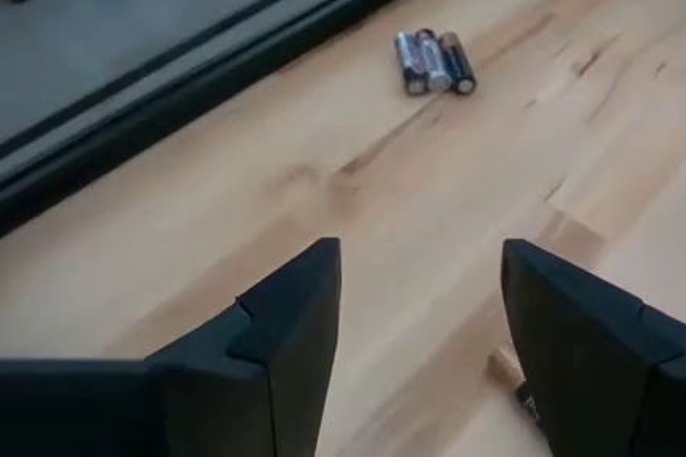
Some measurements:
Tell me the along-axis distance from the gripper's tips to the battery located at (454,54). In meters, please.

Approx. 0.23 m

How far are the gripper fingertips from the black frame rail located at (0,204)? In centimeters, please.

Approx. 25 cm

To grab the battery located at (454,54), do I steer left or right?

Right

